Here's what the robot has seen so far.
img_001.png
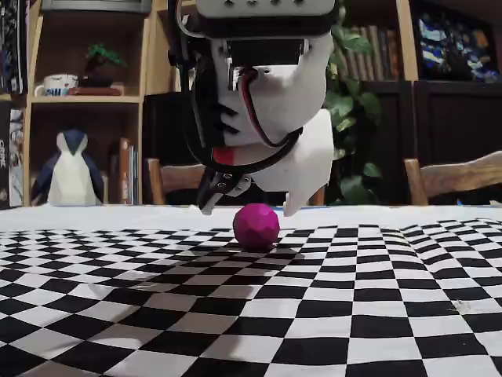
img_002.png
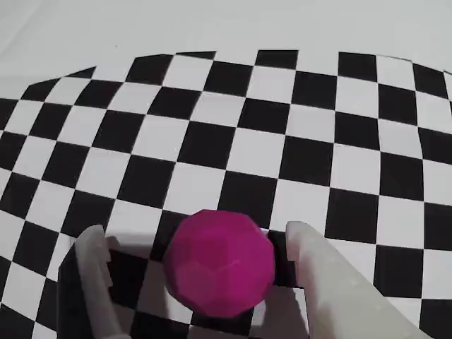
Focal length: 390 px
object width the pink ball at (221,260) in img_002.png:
33 mm
